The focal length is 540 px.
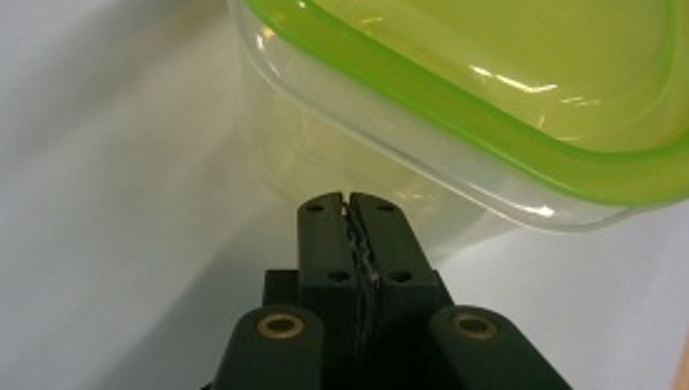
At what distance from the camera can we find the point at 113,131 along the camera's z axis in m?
0.124

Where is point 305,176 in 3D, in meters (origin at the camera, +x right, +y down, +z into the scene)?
(-0.009, -0.004, 0.127)

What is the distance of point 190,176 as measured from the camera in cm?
12.4

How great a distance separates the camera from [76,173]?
0.381ft

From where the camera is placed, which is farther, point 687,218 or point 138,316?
point 687,218

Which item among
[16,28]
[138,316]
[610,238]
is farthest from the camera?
[610,238]

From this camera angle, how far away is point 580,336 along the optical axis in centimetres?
13.6

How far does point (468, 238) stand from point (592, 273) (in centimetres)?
3.6

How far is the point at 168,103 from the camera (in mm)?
131

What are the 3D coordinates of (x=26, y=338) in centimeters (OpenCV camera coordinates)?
(-6.1, 2.8, 9.8)

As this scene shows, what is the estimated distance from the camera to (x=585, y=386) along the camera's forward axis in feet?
0.423

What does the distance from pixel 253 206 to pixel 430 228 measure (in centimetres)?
4.6

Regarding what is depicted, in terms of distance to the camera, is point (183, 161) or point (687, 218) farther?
point (687, 218)

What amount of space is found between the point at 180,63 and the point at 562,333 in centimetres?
11.7

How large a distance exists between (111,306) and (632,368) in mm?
123

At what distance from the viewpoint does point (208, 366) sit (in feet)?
0.349

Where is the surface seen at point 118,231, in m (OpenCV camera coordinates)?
(-0.049, 0.008, 0.113)

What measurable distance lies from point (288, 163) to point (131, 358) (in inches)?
2.15

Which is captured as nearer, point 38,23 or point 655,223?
point 38,23

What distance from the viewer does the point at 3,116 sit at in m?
0.117

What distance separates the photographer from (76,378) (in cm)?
9.7

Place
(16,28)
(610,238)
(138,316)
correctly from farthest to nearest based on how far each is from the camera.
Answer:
(610,238) → (16,28) → (138,316)
